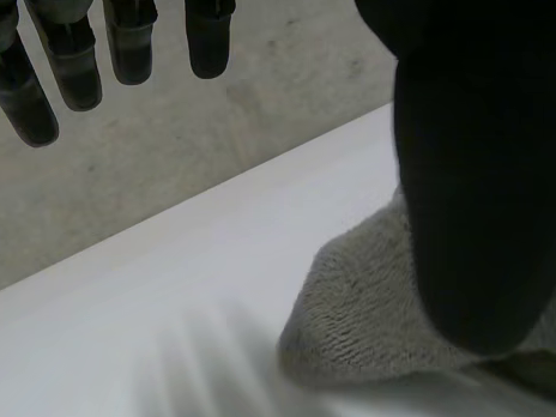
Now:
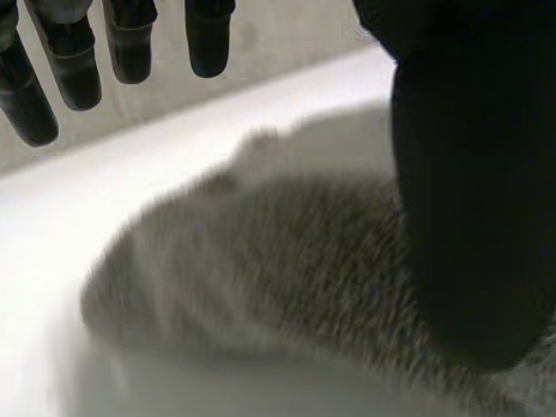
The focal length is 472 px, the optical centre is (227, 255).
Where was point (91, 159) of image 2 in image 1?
[219, 202]
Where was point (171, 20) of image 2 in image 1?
[281, 64]
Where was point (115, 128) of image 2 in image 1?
[234, 170]
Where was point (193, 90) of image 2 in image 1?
[304, 126]
